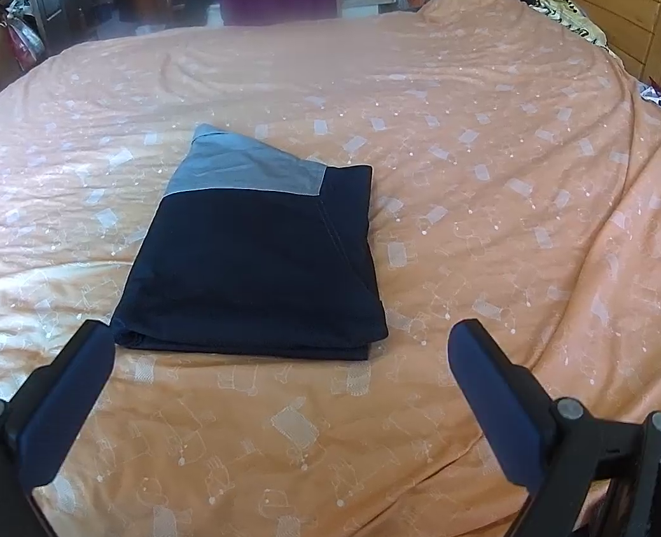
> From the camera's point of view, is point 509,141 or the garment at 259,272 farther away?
Point 509,141 is the farther one.
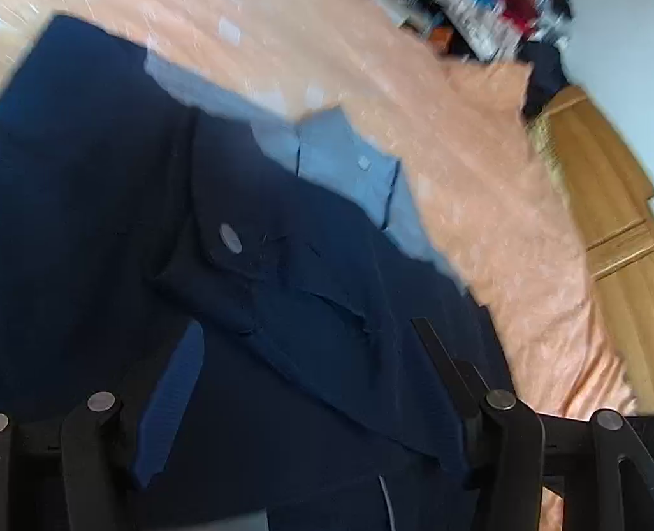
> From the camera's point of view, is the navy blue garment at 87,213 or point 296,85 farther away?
Point 296,85 is the farther one.
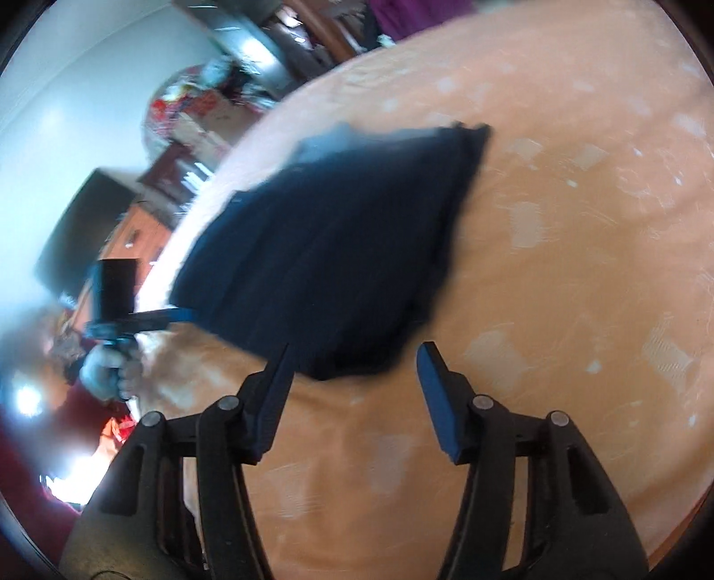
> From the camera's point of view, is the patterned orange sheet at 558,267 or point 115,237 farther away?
Point 115,237 is the farther one.
